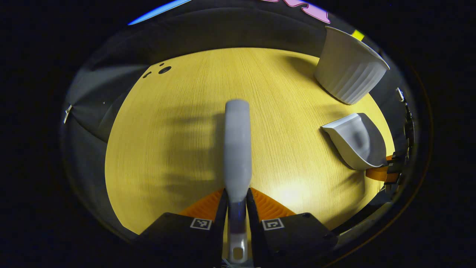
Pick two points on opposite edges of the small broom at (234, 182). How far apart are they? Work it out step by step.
True size ≈ 2.9 cm
Edge pixels: (224, 182), (250, 182)
Size in pixels = 250 − 224 = 26 px
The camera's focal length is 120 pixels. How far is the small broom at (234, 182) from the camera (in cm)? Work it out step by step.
Depth = focal length × true size ÷ size in pixels = 120 × 2.9 ÷ 26 = 13.4 cm
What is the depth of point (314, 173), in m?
0.191
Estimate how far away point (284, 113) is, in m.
0.248
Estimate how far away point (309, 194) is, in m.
0.174
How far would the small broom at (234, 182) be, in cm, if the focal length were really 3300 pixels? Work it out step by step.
Depth = focal length × true size ÷ size in pixels = 3300 × 2.9 ÷ 26 = 368.1 cm
